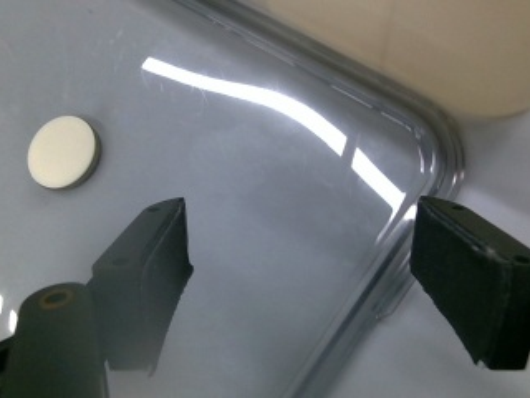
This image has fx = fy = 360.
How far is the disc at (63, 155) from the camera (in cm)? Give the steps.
Physical span ≈ 3.5 cm
Edge pixels: (63, 116), (63, 188)
Apparent span = 188 − 116 = 72 px
Depth = focal length × physical span / apparent span = 360 × 3.5 / 72 = 17.5 cm
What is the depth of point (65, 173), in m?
0.163
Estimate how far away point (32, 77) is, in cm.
18.4
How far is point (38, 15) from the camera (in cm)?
19.1
